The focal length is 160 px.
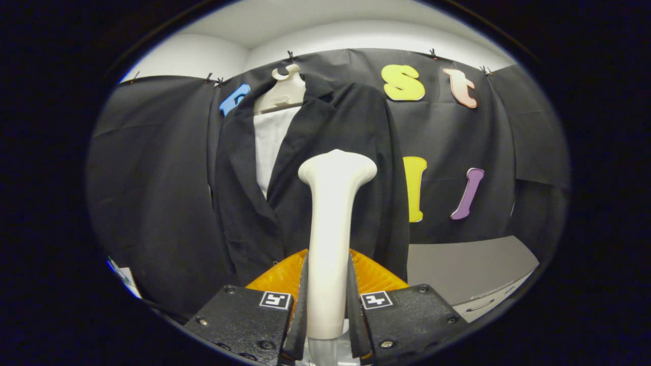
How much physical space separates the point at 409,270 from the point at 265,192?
0.400m

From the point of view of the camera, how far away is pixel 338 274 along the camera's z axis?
10.3 cm

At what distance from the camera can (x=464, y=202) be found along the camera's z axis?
56.8 cm

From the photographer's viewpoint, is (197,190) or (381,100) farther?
(197,190)

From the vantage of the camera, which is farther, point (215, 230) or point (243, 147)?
point (215, 230)

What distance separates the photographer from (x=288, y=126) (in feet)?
0.890

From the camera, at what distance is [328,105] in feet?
0.809

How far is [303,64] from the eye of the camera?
0.643m

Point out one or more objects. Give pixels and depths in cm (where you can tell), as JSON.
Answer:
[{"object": "dark jacket", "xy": [292, 183], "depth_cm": 27.0}, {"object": "garment steamer", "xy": [330, 229], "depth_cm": 12.4}, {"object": "pale hanger", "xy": [285, 91]}, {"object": "white panel", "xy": [269, 147], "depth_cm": 28.4}]

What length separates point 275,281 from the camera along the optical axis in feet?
0.268

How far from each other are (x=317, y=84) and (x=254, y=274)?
19.28 inches

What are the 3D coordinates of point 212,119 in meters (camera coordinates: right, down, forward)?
(-0.766, -0.494, 0.772)

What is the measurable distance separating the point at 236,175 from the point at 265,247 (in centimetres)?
17.6

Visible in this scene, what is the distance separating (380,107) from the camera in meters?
0.259

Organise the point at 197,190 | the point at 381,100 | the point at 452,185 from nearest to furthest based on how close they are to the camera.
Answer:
the point at 381,100 < the point at 452,185 < the point at 197,190

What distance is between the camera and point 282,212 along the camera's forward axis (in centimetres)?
27.9

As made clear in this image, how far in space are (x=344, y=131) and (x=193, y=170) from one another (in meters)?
0.921

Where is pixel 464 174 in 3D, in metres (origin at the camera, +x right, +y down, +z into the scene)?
(0.596, -0.056, 0.540)
